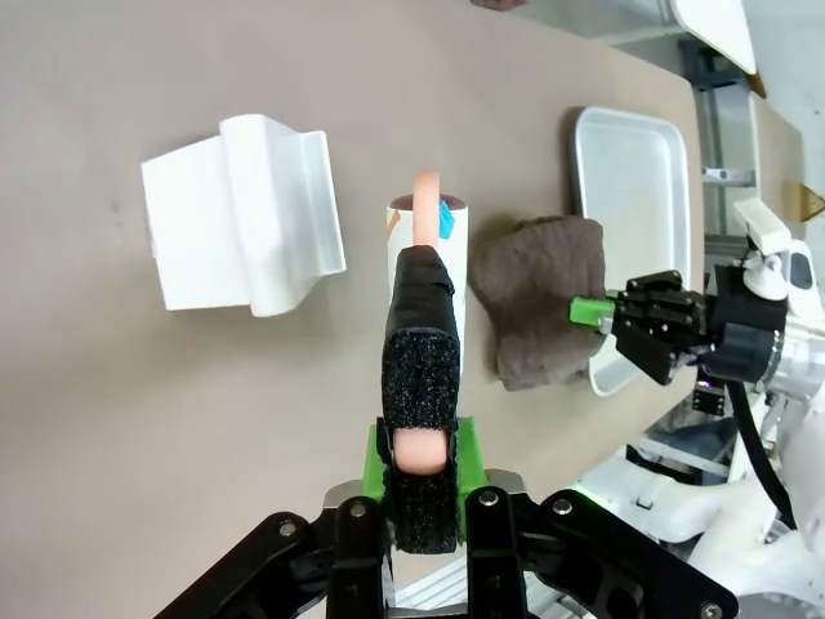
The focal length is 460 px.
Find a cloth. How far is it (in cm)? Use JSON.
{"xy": [529, 271], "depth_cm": 38.7}
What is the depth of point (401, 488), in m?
0.12
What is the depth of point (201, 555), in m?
0.33
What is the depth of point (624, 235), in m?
0.60
